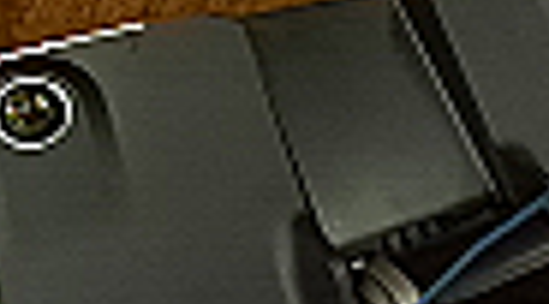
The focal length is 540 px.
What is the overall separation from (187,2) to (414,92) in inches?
15.30

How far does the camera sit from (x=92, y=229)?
42.4 cm

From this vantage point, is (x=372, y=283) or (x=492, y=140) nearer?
(x=372, y=283)

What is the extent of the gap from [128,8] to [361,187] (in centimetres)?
44.1

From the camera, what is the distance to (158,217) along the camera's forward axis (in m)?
0.43

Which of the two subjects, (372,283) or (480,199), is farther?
(480,199)

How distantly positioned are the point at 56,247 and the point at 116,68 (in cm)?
14.3

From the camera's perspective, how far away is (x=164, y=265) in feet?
1.39

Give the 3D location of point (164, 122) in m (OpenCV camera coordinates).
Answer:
(-0.086, -0.024, 0.448)

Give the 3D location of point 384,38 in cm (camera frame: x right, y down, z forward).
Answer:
(11.2, -11.5, 53.6)

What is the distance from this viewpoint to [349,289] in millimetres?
385

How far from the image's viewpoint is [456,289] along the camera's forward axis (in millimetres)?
346

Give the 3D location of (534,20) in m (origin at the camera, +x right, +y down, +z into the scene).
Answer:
(0.270, -0.137, 0.530)

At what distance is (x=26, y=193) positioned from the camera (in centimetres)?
42.4

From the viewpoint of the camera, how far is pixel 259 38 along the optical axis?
0.52 metres

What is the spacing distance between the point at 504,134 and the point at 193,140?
284mm

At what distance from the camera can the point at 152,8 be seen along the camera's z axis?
2.492 feet

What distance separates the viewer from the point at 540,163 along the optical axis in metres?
0.49

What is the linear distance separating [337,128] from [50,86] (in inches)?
9.30

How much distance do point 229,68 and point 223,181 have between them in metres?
0.10
